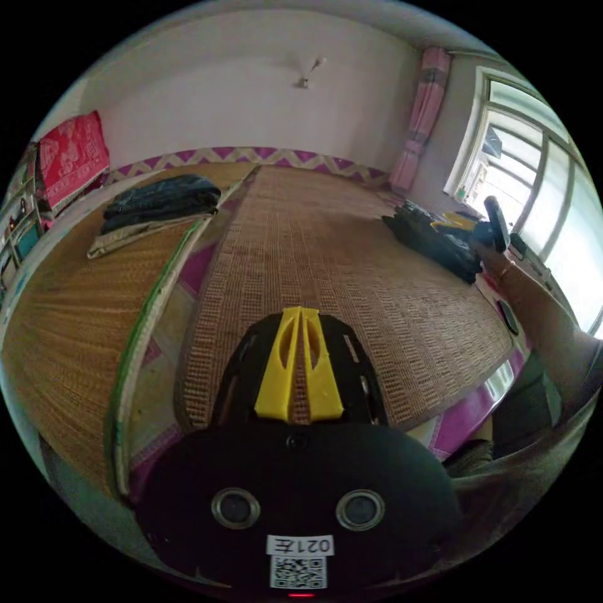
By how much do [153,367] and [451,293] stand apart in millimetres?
799

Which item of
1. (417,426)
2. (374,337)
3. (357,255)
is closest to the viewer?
(417,426)

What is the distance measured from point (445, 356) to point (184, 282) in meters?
0.582

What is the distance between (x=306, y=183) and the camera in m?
1.093

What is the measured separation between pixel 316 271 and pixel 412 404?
329 mm

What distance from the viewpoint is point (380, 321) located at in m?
0.337

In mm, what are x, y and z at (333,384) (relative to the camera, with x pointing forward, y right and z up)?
(71, 12, -33)

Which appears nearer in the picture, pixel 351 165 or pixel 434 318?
pixel 434 318

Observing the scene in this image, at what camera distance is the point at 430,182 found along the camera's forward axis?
4.307ft

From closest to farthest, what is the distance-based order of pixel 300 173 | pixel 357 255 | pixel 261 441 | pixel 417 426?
pixel 261 441 → pixel 417 426 → pixel 357 255 → pixel 300 173

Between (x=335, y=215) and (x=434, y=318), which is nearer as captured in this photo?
(x=434, y=318)

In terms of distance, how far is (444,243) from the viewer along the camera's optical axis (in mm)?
602

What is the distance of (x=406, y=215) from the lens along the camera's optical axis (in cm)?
66.6

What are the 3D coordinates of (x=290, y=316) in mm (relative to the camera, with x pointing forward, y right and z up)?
(112, -10, -6)

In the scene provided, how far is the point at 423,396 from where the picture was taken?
24.2 centimetres

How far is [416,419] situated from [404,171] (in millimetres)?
2314

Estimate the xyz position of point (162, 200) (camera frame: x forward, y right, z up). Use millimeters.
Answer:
(384, -442, 328)

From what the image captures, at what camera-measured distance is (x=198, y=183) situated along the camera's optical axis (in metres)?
0.444

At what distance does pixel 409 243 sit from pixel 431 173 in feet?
5.121

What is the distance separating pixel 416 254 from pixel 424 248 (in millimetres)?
62

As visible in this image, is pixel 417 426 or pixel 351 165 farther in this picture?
pixel 351 165

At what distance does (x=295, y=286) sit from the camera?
0.358 metres

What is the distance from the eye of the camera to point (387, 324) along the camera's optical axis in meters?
0.335
